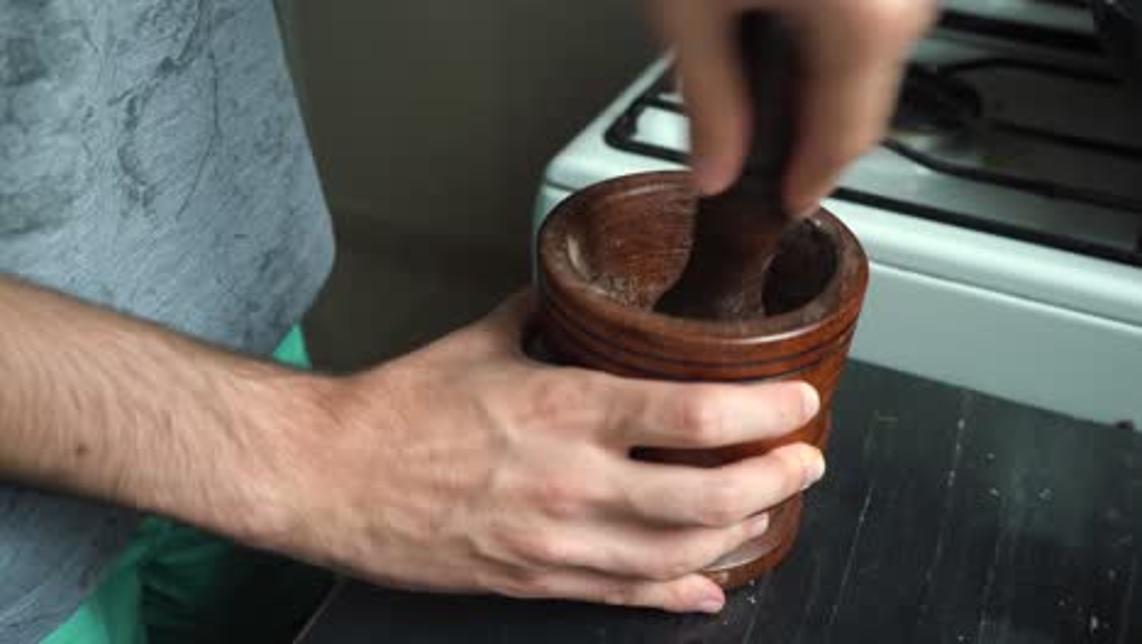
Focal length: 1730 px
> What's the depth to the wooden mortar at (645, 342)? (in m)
roughly 0.577 m
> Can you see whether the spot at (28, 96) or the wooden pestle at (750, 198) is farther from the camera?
the spot at (28, 96)
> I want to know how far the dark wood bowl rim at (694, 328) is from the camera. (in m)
roughly 0.573 m
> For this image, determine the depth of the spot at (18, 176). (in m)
roughly 0.659 m
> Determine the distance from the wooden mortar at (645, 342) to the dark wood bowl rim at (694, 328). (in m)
roughly 0.017 m
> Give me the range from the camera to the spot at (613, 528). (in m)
roughly 0.607 m
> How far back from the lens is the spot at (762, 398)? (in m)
roughly 0.578 m
